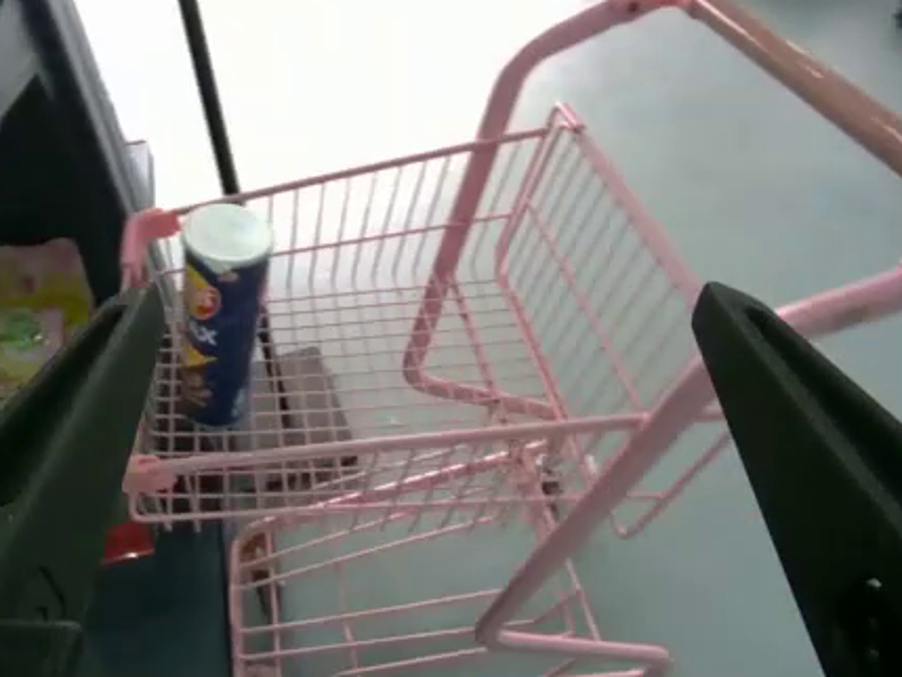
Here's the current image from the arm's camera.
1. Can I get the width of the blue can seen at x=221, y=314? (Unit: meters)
roughly 0.055 meters
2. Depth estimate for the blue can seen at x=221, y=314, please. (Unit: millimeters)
The blue can seen at x=221, y=314 sits about 532 millimeters away.
